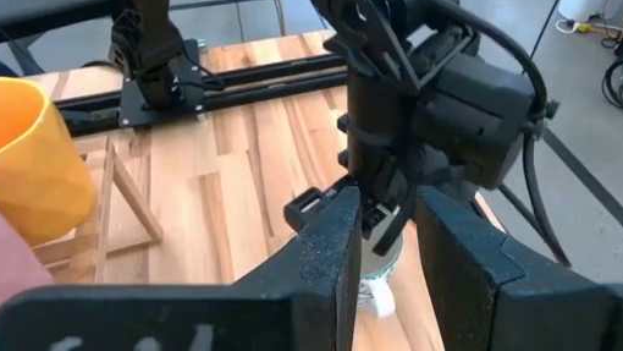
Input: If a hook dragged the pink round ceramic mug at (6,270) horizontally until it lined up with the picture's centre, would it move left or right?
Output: right
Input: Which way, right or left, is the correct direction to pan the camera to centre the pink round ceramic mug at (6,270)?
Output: left
